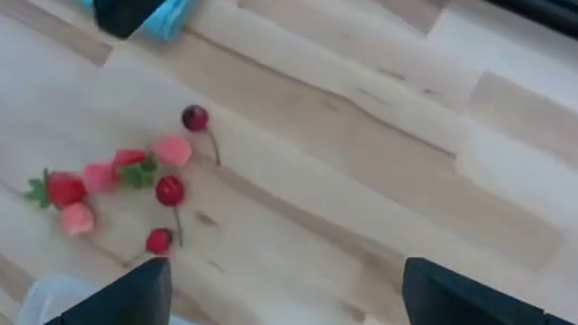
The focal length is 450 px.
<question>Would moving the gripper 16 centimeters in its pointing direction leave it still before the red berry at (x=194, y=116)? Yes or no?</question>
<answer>yes</answer>
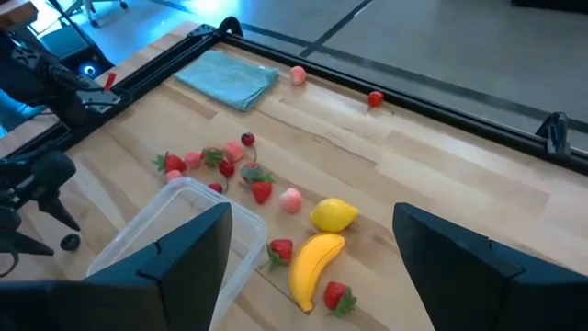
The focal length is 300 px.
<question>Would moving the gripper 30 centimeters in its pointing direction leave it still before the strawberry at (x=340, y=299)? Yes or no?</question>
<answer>no</answer>
